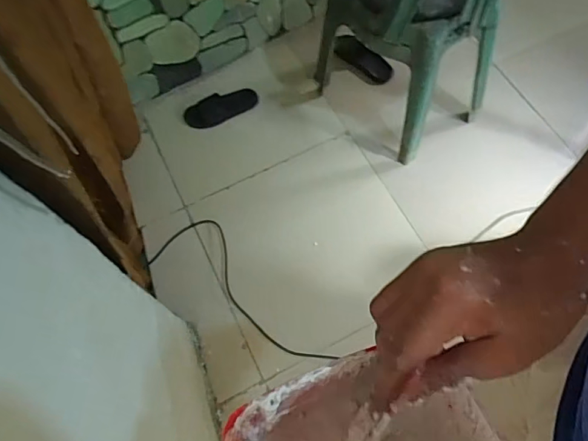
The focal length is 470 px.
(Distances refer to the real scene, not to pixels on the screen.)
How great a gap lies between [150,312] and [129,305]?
11.2 cm

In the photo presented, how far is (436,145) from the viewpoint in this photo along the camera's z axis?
1587 mm

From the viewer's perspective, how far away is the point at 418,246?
1489 millimetres

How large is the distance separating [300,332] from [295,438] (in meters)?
1.019

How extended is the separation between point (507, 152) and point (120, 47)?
128.4 centimetres

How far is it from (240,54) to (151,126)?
40.4 centimetres

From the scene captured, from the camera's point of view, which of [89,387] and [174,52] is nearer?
[89,387]

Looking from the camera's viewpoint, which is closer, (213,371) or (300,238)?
(213,371)

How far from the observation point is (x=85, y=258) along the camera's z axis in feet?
2.440

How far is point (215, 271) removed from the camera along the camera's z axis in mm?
1418

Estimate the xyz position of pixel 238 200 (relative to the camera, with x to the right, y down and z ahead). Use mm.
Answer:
(-177, -63, 1515)

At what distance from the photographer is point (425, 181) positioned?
1556mm

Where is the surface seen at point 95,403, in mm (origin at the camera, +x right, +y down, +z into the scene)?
(-265, 244, 630)

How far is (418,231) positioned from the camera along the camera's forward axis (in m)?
1.510

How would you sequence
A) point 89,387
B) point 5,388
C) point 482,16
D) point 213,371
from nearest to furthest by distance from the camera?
1. point 5,388
2. point 89,387
3. point 482,16
4. point 213,371

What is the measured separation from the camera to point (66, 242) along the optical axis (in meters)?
0.687

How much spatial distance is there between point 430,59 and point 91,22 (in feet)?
2.852

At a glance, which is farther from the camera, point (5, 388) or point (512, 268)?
point (5, 388)

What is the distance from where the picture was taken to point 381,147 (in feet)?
5.232

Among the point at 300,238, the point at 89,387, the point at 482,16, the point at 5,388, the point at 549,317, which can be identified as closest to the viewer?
the point at 549,317

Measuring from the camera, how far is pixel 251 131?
5.356 ft

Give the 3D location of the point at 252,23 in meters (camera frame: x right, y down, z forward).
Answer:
(-0.140, -0.672, 1.607)

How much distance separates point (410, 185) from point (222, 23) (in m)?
0.814
